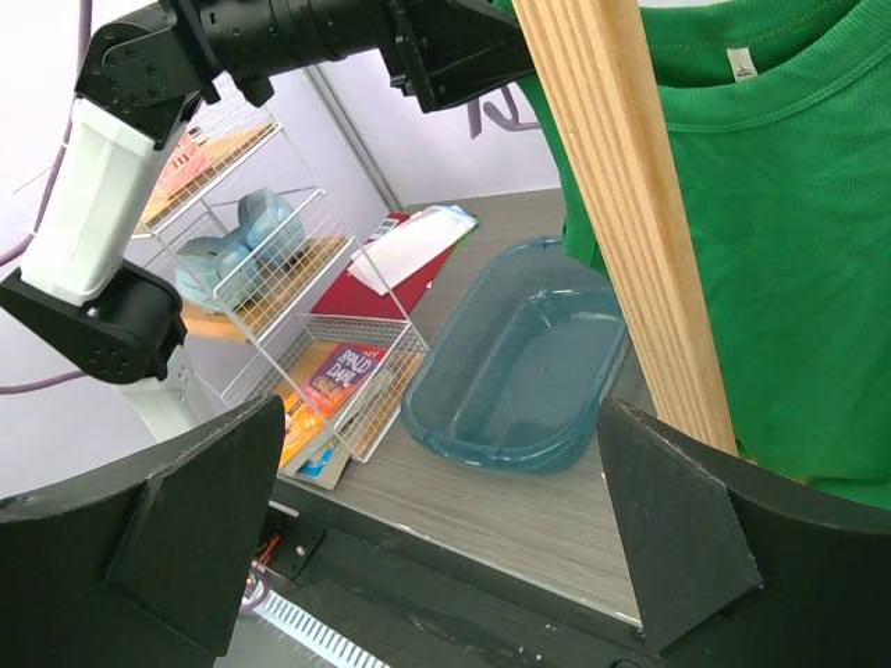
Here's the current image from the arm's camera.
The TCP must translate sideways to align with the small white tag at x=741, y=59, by 142 millimetres right.
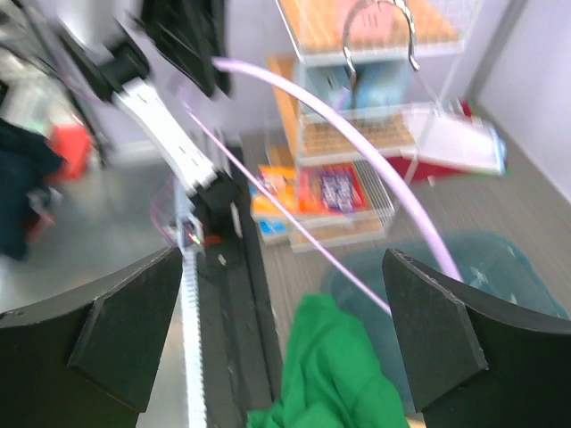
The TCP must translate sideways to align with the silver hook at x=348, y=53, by 69 millimetres right.
